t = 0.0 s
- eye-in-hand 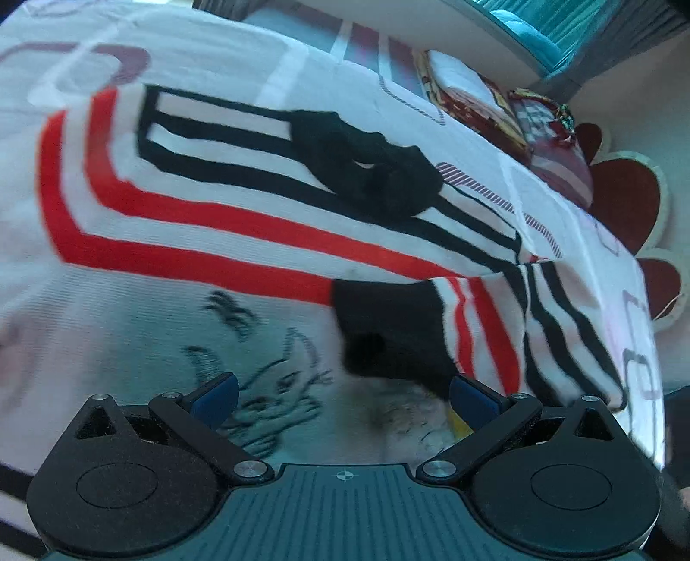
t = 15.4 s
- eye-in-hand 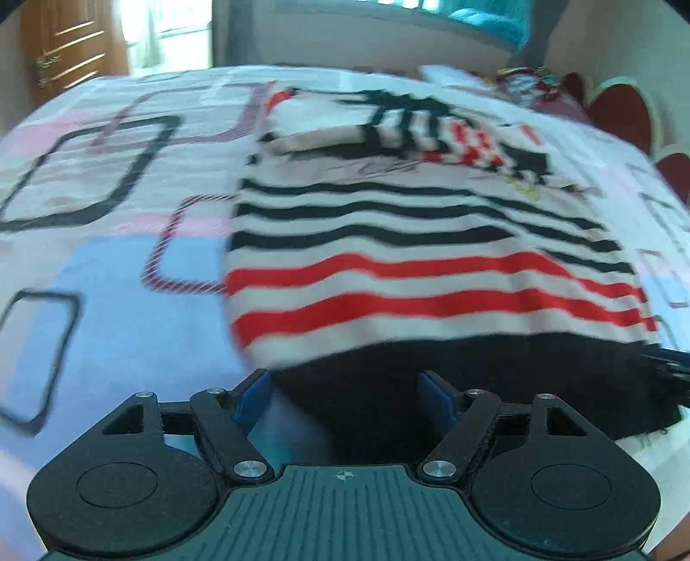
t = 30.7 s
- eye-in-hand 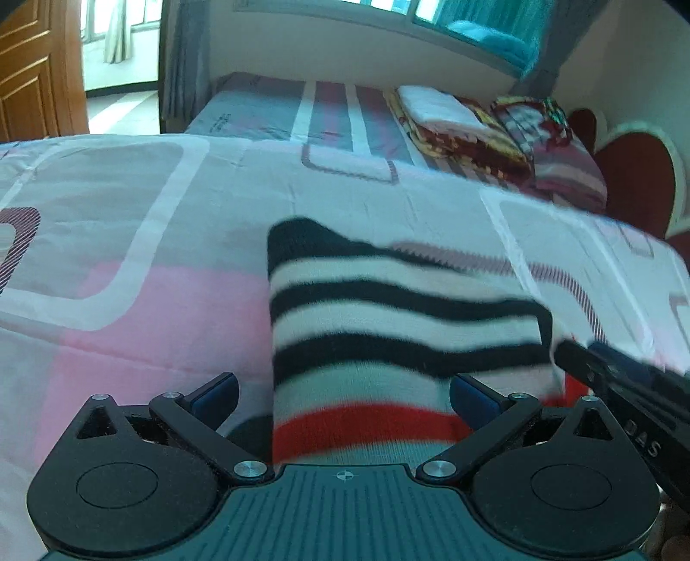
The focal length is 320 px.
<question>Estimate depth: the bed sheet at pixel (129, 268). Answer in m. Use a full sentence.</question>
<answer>Measured from the camera, the bed sheet at pixel (129, 268) is 0.190 m away.</answer>
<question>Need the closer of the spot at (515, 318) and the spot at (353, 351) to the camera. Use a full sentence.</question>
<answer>Weighing the spot at (515, 318) against the spot at (353, 351) for camera distance, the nearer is the spot at (353, 351).</answer>
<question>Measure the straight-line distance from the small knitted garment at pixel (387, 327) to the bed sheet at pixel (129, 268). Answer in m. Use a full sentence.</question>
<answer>As the crow flies, the small knitted garment at pixel (387, 327) to the bed sheet at pixel (129, 268) is 0.180 m.</answer>
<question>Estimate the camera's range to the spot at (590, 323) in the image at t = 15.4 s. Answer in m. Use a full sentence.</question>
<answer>The range from the camera to the spot at (590, 323) in the image at t = 15.4 s is 0.219 m.</answer>
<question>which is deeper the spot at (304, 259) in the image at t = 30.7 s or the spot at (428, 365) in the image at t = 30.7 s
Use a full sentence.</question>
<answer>Looking at the spot at (304, 259) in the image at t = 30.7 s and the spot at (428, 365) in the image at t = 30.7 s, the one further back is the spot at (304, 259) in the image at t = 30.7 s.</answer>
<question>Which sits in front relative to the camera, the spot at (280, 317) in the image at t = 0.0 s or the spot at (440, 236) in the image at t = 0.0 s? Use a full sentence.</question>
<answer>Comparing the spot at (280, 317) in the image at t = 0.0 s and the spot at (440, 236) in the image at t = 0.0 s, the smaller distance from the camera belongs to the spot at (280, 317) in the image at t = 0.0 s.</answer>
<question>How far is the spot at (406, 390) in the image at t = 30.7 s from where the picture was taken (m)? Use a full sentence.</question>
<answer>From where the picture was taken, the spot at (406, 390) in the image at t = 30.7 s is about 0.133 m away.</answer>
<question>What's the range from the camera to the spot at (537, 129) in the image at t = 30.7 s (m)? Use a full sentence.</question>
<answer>Relative to the camera, the spot at (537, 129) in the image at t = 30.7 s sits at a depth of 1.124 m.</answer>
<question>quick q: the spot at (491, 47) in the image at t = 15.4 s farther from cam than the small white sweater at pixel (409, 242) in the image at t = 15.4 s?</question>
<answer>yes</answer>
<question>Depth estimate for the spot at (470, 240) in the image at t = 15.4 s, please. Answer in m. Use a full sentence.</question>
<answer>The distance between the lens and the spot at (470, 240) in the image at t = 15.4 s is 0.251 m.</answer>
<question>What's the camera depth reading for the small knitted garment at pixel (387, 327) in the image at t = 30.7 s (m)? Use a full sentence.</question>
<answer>The small knitted garment at pixel (387, 327) in the image at t = 30.7 s is at a depth of 0.157 m.</answer>
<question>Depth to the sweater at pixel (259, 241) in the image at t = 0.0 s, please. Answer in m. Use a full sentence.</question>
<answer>The sweater at pixel (259, 241) in the image at t = 0.0 s is at a depth of 0.184 m.</answer>
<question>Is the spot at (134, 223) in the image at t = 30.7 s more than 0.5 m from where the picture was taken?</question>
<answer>no</answer>
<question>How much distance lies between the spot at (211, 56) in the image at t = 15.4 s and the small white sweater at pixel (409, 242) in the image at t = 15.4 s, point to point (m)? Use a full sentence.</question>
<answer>A string stretched from the spot at (211, 56) in the image at t = 15.4 s to the small white sweater at pixel (409, 242) in the image at t = 15.4 s would measure 2.128 m.</answer>
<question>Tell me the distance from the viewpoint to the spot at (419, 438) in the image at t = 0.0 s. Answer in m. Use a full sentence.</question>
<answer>The distance from the camera to the spot at (419, 438) in the image at t = 0.0 s is 0.181 m.</answer>
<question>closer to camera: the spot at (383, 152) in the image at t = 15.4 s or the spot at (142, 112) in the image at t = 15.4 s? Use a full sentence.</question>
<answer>Out of the spot at (383, 152) in the image at t = 15.4 s and the spot at (142, 112) in the image at t = 15.4 s, closest to the camera is the spot at (383, 152) in the image at t = 15.4 s.</answer>
